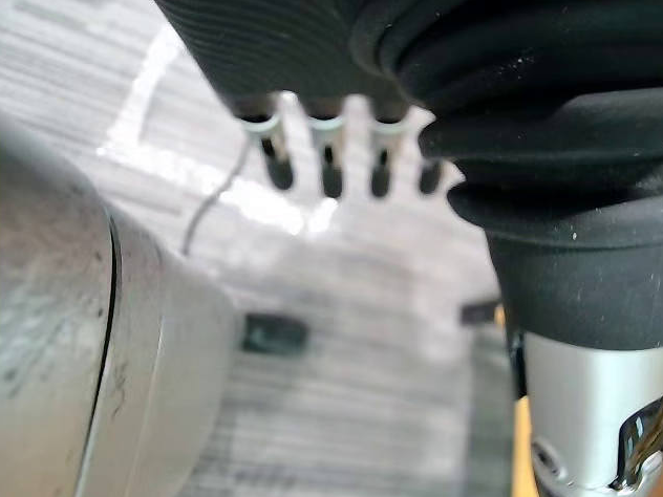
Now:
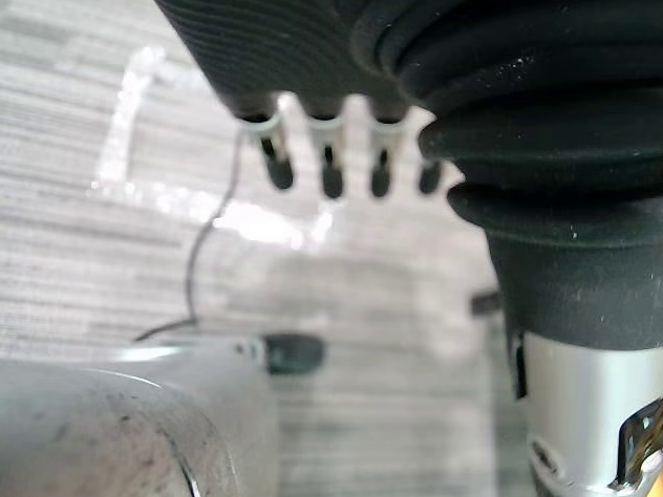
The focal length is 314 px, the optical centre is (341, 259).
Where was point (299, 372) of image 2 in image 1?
[279, 354]
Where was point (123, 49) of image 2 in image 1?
[155, 19]
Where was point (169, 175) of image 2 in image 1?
[180, 145]
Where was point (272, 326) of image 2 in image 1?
[261, 306]
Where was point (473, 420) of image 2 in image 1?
[450, 428]
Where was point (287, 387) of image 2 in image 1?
[267, 367]
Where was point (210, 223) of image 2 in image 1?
[213, 196]
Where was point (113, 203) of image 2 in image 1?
[122, 164]
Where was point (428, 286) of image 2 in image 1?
[421, 289]
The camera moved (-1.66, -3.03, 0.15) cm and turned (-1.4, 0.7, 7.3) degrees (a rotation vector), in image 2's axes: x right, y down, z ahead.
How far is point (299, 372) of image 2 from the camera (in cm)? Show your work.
Same point in image 1: (279, 354)
Lens distortion: small
With the camera's turn undone = (279, 354) rotated by (1.4, -0.7, -7.3) degrees = (288, 353)
Shift in y = 353 - 372 = -19 px
Pixels from centre = 353 - 259 = 94 px
Depth = (focal length * move down - pixels from centre * move ahead) / shift = (314 * (-3.03) - 94 * 0.15) / (-19) = (-951.42 - 14.1) / (-19) = -965.52 / (-19) = 50.8 cm
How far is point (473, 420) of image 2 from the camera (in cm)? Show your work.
Same point in image 1: (450, 428)
Lens distortion: small
With the camera's turn undone = (450, 428) rotated by (1.4, -0.7, -7.3) degrees = (464, 403)
Shift in y = 403 - 420 = -17 px
Pixels from centre = 403 - 259 = 144 px
Depth = (focal length * move down - pixels from centre * move ahead) / shift = (314 * (-3.03) - 144 * 0.15) / (-17) = (-951.42 - 21.6) / (-17) = -973.02 / (-17) = 57.2 cm
